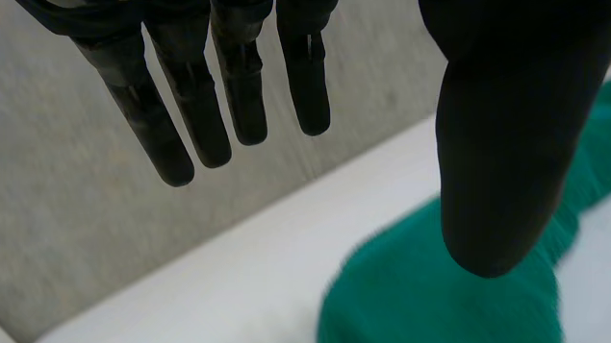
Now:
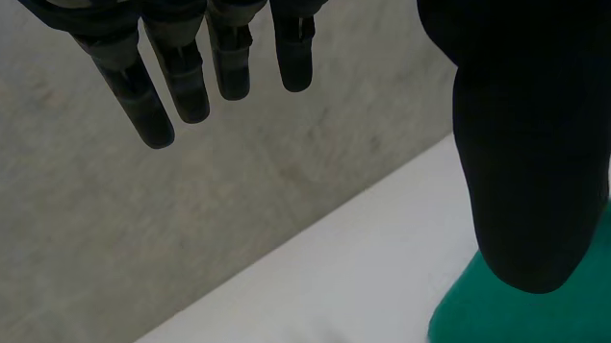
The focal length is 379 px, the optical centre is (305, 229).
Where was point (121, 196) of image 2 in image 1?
[128, 130]
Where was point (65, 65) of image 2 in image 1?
out of view
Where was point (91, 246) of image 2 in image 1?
[95, 181]
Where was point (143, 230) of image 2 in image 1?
[150, 168]
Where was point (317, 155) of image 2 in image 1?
[332, 105]
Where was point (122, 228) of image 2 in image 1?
[128, 164]
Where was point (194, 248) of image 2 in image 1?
[201, 191]
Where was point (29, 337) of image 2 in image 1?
[27, 271]
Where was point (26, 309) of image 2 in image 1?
[24, 242]
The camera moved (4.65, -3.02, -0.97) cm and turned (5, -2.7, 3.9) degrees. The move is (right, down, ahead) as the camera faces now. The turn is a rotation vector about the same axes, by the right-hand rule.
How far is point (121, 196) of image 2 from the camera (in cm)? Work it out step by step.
Same point in image 1: (128, 130)
Lens distortion: small
Without the rotation = (128, 130) rotated by (-5, 2.7, -3.9) degrees = (147, 177)
Disparity in x = 147 - 121 = 26 px
Pixels from centre = 147 - 305 = -158 px
Depth = (focal length * move right - pixels from centre * move ahead) / disparity = (379 * 4.65 - (-158) * (-0.97)) / 26 = (1762.35 - 153.26) / 26 = 1609.09 / 26 = 61.9 cm
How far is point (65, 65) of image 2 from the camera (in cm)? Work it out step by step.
Same point in image 1: out of view, so can't triangulate
Depth: about 55.8 cm
